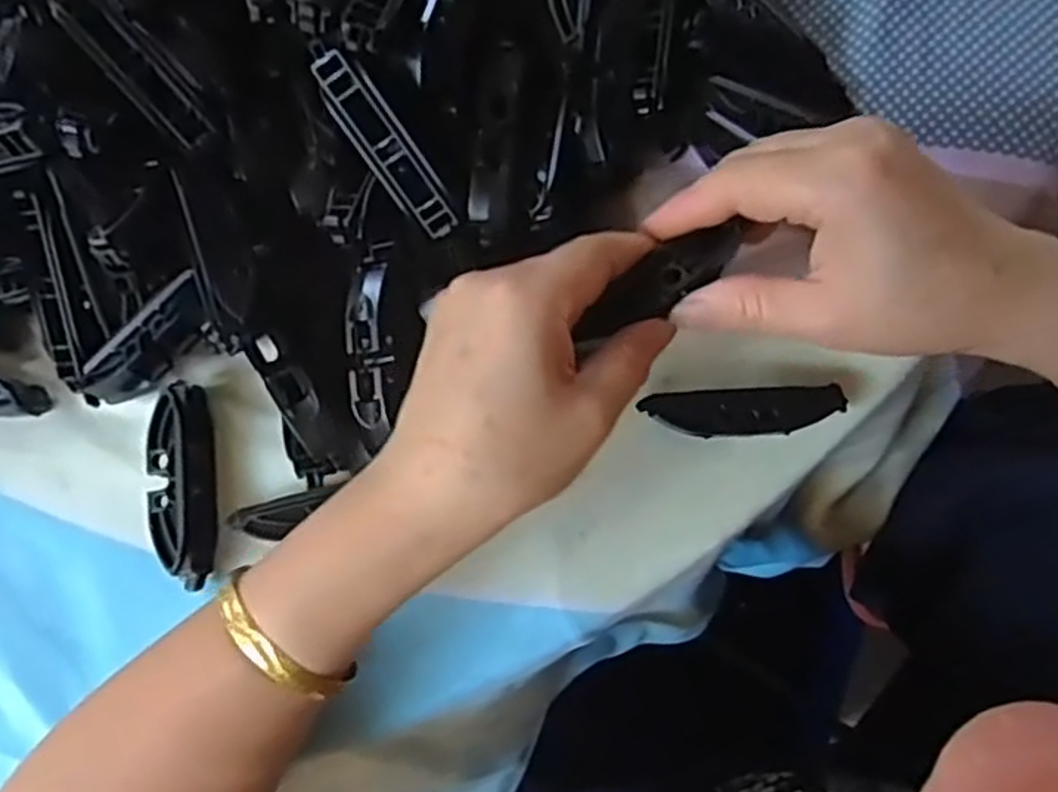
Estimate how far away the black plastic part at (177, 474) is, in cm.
32.9
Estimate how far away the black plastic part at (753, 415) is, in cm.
33.4
